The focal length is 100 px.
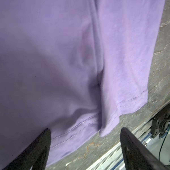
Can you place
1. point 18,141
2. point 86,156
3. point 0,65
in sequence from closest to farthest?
point 0,65
point 18,141
point 86,156

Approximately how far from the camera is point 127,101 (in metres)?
0.140

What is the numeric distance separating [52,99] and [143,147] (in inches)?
3.18

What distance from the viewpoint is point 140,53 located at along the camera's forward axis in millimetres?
127

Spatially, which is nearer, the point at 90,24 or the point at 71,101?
the point at 90,24

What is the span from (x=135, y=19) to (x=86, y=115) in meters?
0.115

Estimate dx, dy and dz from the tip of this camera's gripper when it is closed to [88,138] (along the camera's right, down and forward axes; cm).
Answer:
(0.5, 1.8, 3.0)

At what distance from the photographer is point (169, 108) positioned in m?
0.255

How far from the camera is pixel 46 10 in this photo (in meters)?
0.067

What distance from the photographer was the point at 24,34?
6.6 cm

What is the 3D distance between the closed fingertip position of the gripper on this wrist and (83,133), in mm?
23

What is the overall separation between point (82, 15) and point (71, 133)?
112mm

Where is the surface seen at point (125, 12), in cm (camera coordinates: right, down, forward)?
(4.1, -6.8, 9.2)

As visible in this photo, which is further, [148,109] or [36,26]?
[148,109]

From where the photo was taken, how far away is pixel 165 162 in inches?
20.55

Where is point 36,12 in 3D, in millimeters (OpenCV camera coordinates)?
(-33, -47, 65)

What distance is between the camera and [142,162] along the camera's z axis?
0.063 meters

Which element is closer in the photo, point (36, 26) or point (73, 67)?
point (36, 26)

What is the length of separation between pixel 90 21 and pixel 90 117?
0.095m

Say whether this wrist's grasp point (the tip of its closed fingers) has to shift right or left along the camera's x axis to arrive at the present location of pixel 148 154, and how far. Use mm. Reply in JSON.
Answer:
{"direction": "right", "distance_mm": 41}

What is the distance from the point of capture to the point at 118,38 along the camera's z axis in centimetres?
9.8

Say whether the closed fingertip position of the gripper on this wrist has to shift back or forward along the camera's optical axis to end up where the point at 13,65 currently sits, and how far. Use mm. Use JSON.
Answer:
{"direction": "back", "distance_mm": 28}

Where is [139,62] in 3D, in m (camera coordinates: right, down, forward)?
(0.076, -0.030, 0.132)

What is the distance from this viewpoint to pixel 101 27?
85 millimetres

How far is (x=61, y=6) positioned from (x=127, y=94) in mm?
121

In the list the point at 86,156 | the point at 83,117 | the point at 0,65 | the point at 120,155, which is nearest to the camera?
the point at 0,65

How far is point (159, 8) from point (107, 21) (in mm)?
93
